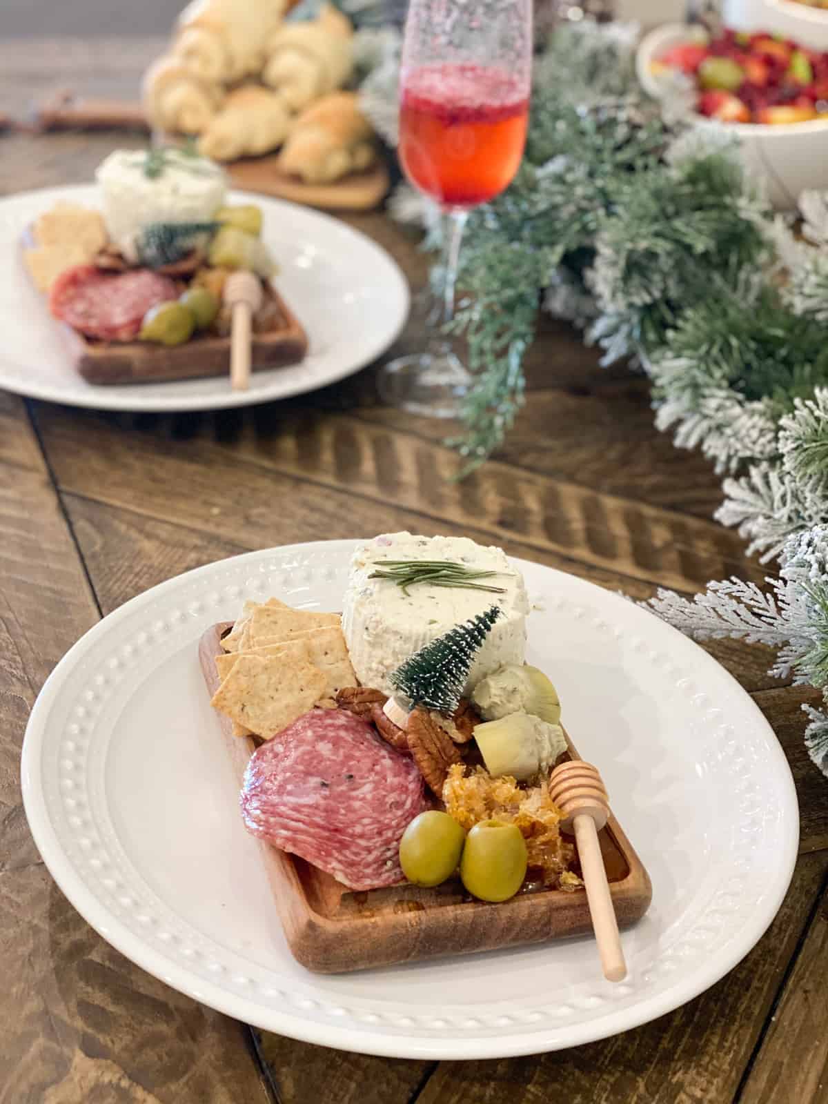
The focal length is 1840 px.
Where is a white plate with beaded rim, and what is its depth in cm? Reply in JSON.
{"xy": [215, 889], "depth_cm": 64.7}
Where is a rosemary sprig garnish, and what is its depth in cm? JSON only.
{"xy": [435, 574], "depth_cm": 69.2}
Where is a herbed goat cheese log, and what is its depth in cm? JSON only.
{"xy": [428, 607], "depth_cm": 68.2}
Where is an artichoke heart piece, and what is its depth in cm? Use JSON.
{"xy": [519, 745], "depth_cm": 65.8}
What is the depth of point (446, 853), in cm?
62.3
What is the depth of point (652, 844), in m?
0.68
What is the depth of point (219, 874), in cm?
65.3
